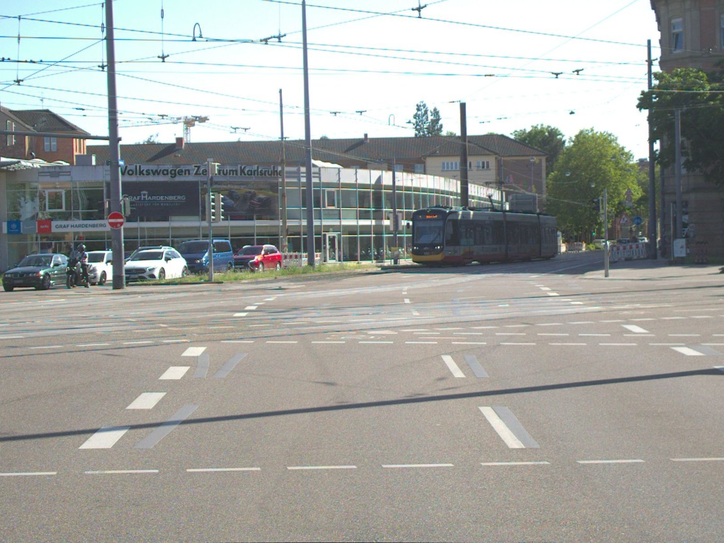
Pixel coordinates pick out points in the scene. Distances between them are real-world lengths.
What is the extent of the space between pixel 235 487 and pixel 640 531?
2844mm

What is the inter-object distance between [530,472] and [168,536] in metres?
3.28

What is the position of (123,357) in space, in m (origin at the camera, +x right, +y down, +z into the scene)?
(-3.16, 1.13, 20.47)

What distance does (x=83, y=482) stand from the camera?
10.4 m

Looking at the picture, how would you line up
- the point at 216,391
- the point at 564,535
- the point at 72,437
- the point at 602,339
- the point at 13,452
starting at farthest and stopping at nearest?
1. the point at 602,339
2. the point at 216,391
3. the point at 72,437
4. the point at 13,452
5. the point at 564,535

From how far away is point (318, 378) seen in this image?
1798 cm

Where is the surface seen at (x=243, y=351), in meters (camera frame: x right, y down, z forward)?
(-1.64, 1.10, 21.40)

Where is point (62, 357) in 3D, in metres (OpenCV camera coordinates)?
(-3.97, 1.13, 20.46)

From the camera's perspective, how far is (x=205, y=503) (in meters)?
9.48

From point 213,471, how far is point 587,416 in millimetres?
4829

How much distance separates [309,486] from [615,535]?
2365 millimetres

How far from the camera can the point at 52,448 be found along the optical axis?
478 inches

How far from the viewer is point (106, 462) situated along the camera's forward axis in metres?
11.4

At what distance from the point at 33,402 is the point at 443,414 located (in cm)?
429

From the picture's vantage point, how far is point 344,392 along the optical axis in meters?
16.4

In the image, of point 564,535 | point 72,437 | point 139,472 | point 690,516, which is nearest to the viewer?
point 564,535

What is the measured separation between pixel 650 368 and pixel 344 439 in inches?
300

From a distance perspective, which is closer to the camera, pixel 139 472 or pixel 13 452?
pixel 139 472

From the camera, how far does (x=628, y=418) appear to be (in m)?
14.3

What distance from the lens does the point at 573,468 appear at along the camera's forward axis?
36.4 ft

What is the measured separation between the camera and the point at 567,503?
9460 millimetres

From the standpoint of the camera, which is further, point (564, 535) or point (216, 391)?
point (216, 391)

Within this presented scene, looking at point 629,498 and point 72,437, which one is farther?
point 72,437
